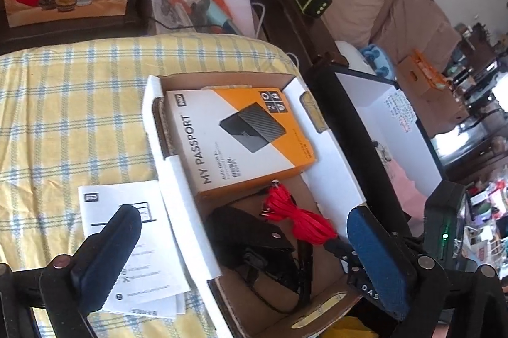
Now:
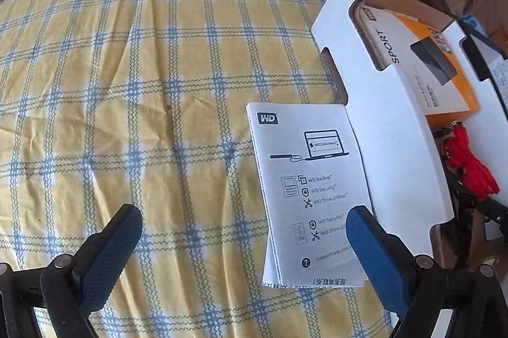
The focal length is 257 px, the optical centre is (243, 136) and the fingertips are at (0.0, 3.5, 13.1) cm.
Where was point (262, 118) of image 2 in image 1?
[87, 197]
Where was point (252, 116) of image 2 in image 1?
[81, 196]
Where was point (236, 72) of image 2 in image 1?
[77, 160]
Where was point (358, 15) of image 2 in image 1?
[161, 108]
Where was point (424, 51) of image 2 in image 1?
[239, 122]
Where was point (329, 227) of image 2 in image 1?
[136, 274]
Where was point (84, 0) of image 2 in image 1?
out of view
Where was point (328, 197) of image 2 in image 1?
[136, 252]
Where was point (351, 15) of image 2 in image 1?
[153, 111]
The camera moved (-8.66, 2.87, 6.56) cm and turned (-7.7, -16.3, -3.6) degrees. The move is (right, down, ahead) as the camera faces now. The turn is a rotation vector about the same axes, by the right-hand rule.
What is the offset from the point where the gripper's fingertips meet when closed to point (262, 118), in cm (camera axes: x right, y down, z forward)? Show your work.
Match in image 1: (87, 197)
Lens distortion: too large to triangulate
Depth ~ 15.4 cm
Right of the camera = (x - centre x) * depth / focal length = (262 - 243) * 15.4 / 257 = 1.1 cm
Down from the camera = (y - centre y) * depth / focal length = (118 - 136) * 15.4 / 257 = -1.1 cm
From the fingertips = (right, down, depth) - fingertips = (1.1, -1.1, 15.4) - (0.0, 3.5, 13.1) = (1.1, -4.6, 2.3) cm
Is that point where the fingertips would close? no
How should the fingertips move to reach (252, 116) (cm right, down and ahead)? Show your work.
Match in image 1: (81, 196)
Lens distortion: too large to triangulate
Depth ~ 15.3 cm
Right of the camera = (x - centre x) * depth / focal length = (252 - 243) * 15.3 / 257 = 0.5 cm
Down from the camera = (y - centre y) * depth / focal length = (116 - 136) * 15.3 / 257 = -1.2 cm
From the fingertips = (right, down, depth) - fingertips = (0.5, -1.2, 15.3) - (0.0, 3.5, 13.1) = (0.5, -4.7, 2.2) cm
Is that point where the fingertips would close? no
